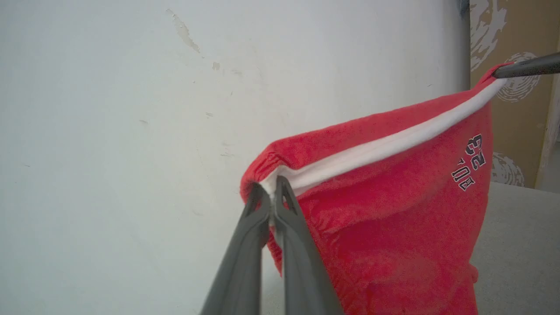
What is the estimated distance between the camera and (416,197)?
17.0cm

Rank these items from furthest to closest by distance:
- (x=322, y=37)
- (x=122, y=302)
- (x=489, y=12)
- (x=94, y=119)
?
(x=489, y=12), (x=322, y=37), (x=122, y=302), (x=94, y=119)

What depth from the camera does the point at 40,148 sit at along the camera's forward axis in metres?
0.33

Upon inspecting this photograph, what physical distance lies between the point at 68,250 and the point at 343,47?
0.77m

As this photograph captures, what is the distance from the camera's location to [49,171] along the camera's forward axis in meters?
0.34

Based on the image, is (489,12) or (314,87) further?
(489,12)

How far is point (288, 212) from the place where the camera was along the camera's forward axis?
0.08 metres

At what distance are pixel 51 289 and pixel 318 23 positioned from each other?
80.9cm

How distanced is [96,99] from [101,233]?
24.9cm

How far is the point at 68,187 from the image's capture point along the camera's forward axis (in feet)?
1.19

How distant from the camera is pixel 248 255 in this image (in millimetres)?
65

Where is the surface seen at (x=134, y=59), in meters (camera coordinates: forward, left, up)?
(0.373, 0.259, 0.193)

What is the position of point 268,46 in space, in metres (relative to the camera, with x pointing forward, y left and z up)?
(0.483, 0.026, 0.275)

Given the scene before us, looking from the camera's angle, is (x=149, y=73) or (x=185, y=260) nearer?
(x=149, y=73)

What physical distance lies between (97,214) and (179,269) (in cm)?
20.7

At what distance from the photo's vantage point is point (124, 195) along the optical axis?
1.333ft

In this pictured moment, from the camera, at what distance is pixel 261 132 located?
0.52m

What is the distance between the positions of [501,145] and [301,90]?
91.7cm

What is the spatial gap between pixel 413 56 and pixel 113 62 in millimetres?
869

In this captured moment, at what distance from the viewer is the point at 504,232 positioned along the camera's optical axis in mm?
416

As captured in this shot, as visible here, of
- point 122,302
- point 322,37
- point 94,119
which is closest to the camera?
point 94,119

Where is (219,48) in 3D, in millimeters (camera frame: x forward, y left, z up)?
(436, 124, 244)

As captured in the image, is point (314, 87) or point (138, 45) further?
point (314, 87)
